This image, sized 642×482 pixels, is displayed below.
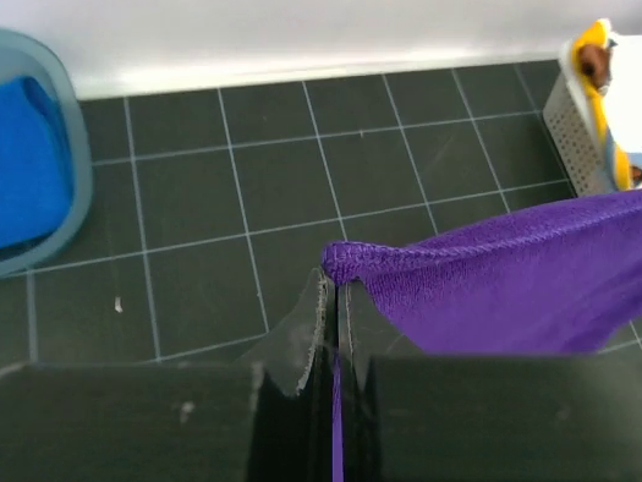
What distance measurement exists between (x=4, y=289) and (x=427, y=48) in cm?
56.6

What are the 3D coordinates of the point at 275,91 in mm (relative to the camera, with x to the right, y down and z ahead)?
(-55, -184, 588)

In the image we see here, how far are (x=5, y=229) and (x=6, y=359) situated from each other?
0.379 ft

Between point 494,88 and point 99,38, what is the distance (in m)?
0.496

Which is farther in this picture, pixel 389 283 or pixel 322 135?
pixel 322 135

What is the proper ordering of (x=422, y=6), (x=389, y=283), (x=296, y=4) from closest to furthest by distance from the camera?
(x=389, y=283) → (x=296, y=4) → (x=422, y=6)

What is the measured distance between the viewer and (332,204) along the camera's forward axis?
21.55 inches

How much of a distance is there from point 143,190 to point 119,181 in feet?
0.088

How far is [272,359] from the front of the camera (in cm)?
8.3

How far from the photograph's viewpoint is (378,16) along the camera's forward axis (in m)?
0.565

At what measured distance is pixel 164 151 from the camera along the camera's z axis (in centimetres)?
53.6

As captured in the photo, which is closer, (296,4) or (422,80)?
(296,4)

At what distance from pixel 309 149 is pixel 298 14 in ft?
0.499

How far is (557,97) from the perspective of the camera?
596 millimetres

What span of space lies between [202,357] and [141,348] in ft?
0.187

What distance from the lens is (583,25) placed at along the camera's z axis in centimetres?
67.2

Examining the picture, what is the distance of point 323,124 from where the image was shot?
58.4cm

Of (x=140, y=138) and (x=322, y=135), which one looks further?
(x=322, y=135)

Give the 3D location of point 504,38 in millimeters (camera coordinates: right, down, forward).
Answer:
(261, -288, 659)

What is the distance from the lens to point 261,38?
0.553m

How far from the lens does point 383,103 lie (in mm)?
610

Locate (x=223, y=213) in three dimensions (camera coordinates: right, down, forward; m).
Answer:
(-0.105, -0.030, 0.523)

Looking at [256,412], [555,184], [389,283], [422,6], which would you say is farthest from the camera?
[555,184]
